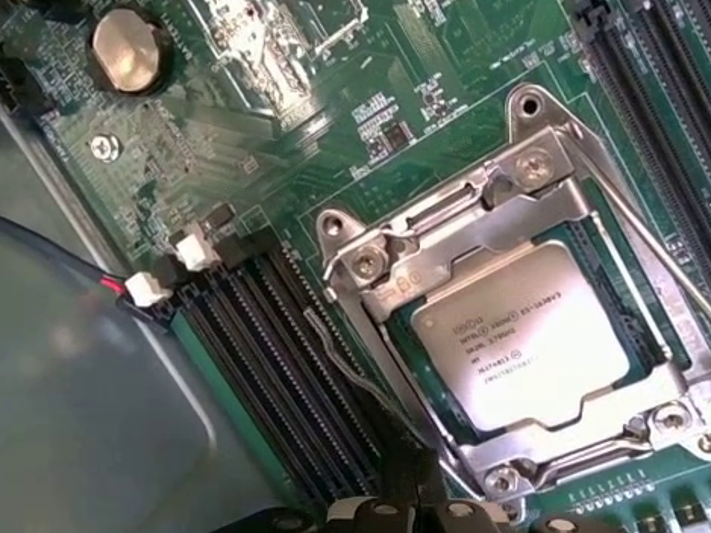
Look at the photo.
With respect to the round silver coin battery, is the cpu on the right or the left as seen in the photo? Format: JSON
Answer: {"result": "right"}
To bring the round silver coin battery over to the cpu, does the robot need to move it down or up in the image? Format: JSON
Answer: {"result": "down"}
If the fingers spread to 3 inches, is the cpu too wide for them? Format: JSON
Answer: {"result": false}
